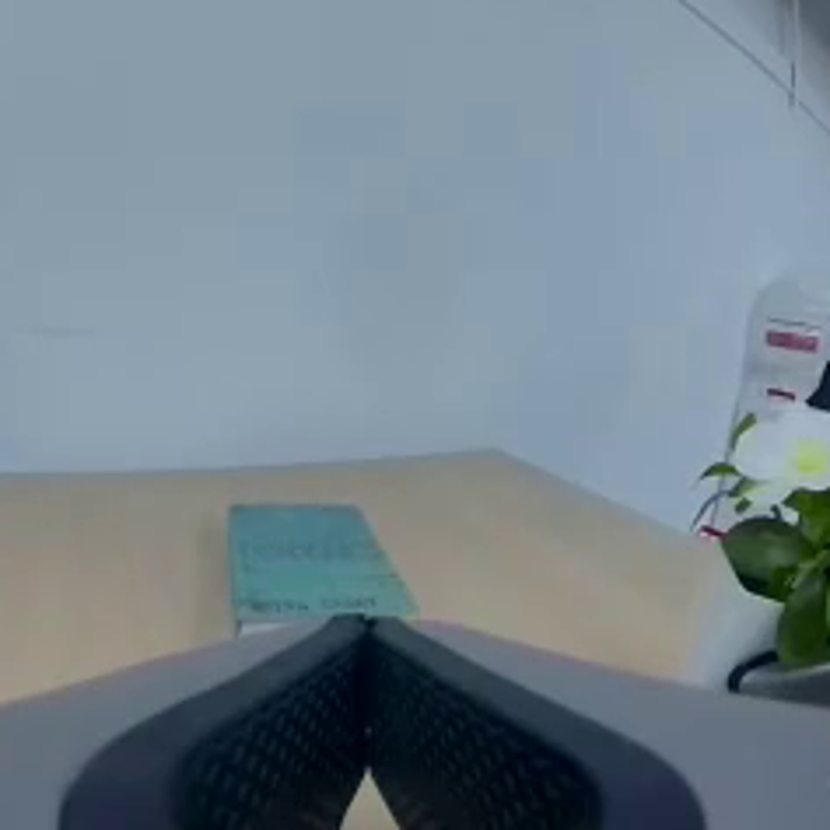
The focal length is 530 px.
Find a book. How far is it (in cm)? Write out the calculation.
Pixel: (299, 558)
Endpoints: (230, 569), (387, 555)
Span in the image = √((387 − 230)² + (569 − 555)²) = 158 px
Actual span ≈ 16.6 cm
Depth = focal length × actual span / span in the image = 530 × 16.6 / 158 = 55.7 cm
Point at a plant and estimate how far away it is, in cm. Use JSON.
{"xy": [828, 530], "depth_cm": 18.2}
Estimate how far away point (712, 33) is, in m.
1.343
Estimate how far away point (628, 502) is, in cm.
147.9
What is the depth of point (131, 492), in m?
0.737
